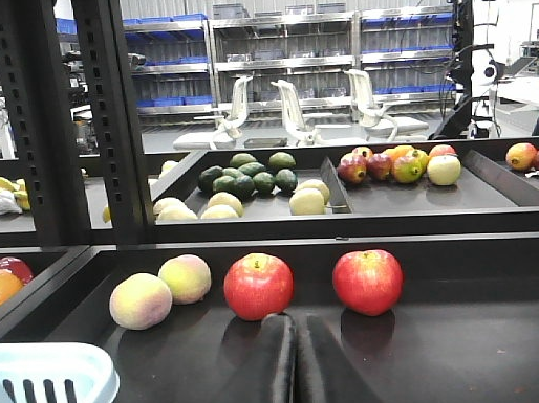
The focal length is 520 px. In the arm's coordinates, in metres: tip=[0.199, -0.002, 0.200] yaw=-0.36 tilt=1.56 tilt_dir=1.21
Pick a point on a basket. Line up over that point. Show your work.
Basket: at (36, 400)
Spot straight below the gripper: below the picture
Gap right in the picture ≈ -0.204 m
Gap up in the picture ≈ 0.230 m
Picture right, in the arm's axes = (cos(yaw), sin(yaw)) = (cos(-0.36), sin(-0.36)) = (0.936, -0.352)
Picture up, in the arm's axes = (-sin(yaw), cos(yaw)) = (0.352, 0.936)
Move = gap right * picture right + gap up * picture up = -0.204 * (0.936, -0.352) + 0.230 * (0.352, 0.936) = (-0.110, 0.287) m
New position = tip + move = (0.199, -0.002) + (-0.110, 0.287) = (0.089, 0.285) m
Distance to move = sqrt((-0.110)^2 + 0.287^2) = 0.307 m
Already lined up (within 0.02 m)? 0.307 >= 0.02, so no
